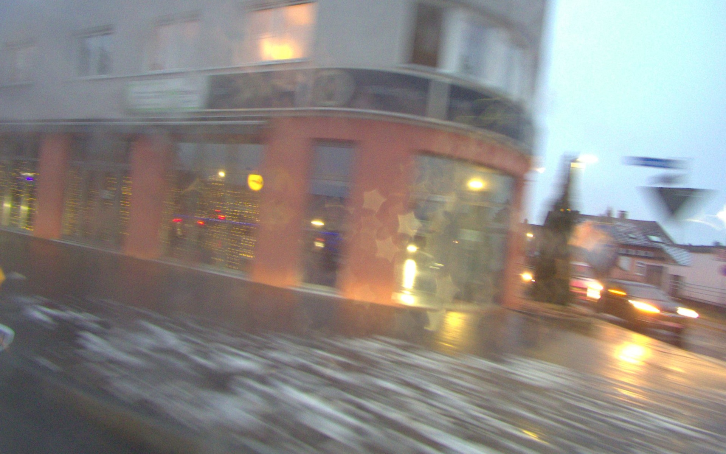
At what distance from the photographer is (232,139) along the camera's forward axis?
318 inches

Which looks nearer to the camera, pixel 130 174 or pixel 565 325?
pixel 565 325

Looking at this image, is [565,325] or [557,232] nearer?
[565,325]

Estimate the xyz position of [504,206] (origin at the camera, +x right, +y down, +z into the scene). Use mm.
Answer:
(3124, -652, 8320)

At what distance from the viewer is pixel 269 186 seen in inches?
298

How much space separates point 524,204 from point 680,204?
9.22 feet

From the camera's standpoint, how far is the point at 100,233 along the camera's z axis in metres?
10.1

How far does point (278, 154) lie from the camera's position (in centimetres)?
751

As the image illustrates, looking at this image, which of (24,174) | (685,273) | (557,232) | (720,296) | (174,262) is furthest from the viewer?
(685,273)

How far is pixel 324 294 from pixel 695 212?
6.63m

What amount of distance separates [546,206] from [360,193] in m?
5.76

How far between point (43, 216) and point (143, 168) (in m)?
4.21

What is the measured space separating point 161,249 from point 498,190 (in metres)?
7.95

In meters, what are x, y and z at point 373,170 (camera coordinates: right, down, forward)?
(0.15, -1.20, 6.95)

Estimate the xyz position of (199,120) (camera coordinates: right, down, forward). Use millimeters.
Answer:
(-3571, -2437, 8077)

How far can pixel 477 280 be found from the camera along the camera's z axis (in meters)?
9.18

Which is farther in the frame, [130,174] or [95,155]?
[95,155]

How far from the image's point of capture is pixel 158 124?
28.1 ft

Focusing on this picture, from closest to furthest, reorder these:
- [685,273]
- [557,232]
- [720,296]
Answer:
1. [557,232]
2. [720,296]
3. [685,273]

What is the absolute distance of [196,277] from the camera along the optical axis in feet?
25.5

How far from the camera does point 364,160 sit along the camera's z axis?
6977 millimetres

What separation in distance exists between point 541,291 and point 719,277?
20355 millimetres

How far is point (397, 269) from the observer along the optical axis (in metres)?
7.02
